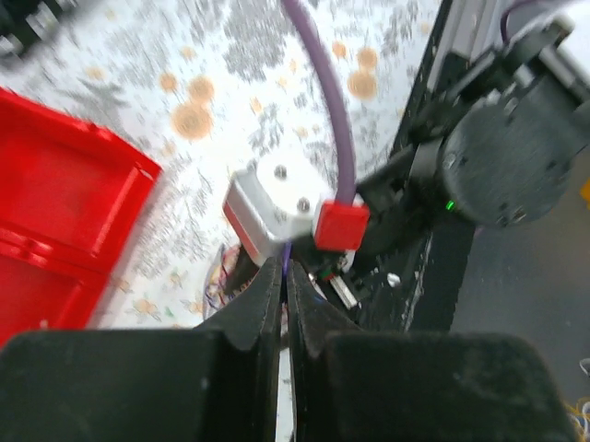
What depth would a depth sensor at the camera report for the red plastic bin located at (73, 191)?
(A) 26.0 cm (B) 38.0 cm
B
